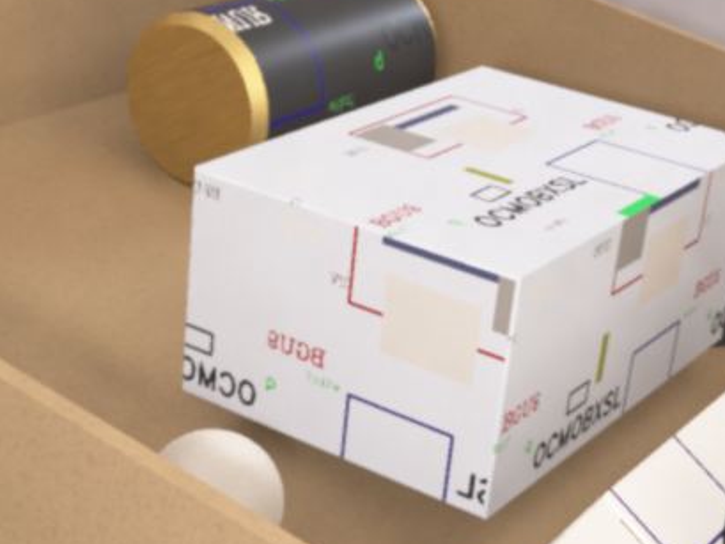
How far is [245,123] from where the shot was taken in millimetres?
587

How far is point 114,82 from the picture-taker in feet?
2.220

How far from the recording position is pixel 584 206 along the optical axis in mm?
465

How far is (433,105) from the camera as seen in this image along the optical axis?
54.0 cm

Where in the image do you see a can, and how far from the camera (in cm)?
(273, 66), 58.9 cm

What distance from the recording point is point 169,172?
614mm

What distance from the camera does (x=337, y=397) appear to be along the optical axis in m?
0.457

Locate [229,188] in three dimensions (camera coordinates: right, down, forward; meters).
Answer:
(-0.037, -0.023, 0.458)

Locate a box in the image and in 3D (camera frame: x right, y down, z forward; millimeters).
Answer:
(461, 277), at (25, 1, 422)

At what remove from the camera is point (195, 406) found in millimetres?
485

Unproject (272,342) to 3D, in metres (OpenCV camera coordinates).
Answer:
(-0.025, 0.020, 0.465)

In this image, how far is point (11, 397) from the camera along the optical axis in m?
0.346
